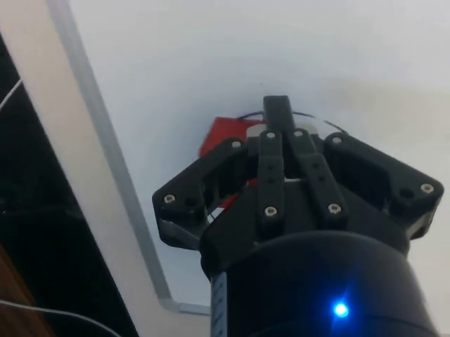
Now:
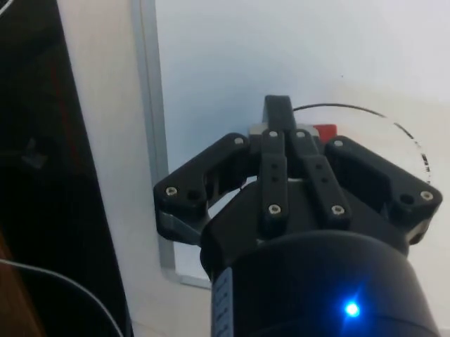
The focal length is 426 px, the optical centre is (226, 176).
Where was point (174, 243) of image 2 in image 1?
[165, 274]
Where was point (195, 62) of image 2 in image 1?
[132, 93]
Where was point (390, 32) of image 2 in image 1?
[296, 35]
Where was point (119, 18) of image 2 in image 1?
[60, 64]
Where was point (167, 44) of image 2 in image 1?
[105, 80]
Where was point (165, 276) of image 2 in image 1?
[163, 306]
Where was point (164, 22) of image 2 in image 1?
[97, 61]
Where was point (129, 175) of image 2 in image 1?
[106, 208]
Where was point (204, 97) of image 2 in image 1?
[149, 124]
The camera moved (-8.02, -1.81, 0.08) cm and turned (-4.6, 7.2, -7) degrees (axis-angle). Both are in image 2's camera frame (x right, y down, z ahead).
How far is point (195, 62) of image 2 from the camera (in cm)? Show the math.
In image 1: (132, 93)
Lens distortion: small
With the camera's turn undone = (132, 93) rotated by (4.6, -7.2, 7) degrees = (85, 38)
Parallax in x = 85 - 195 = -110 px
Pixels from centre = 85 - 226 = -141 px
Depth = (focal length * move right - pixels from centre * move ahead) / parallax = (426 * (-8.02) - (-141) * 0.08) / (-110) = (-3416.52 - (-11.28)) / (-110) = -3405.24 / (-110) = 31.0 cm
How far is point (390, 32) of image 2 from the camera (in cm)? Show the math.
In image 1: (296, 35)
Lens distortion: small
With the camera's turn undone = (296, 35) rotated by (4.6, -7.2, 7) degrees = (262, 5)
Parallax in x = 262 - 390 = -128 px
Pixels from centre = 262 - 226 = 36 px
Depth = (focal length * move right - pixels from centre * move ahead) / parallax = (426 * (-8.02) - 36 * 0.08) / (-128) = (-3416.52 - 2.88) / (-128) = -3419.4 / (-128) = 26.7 cm
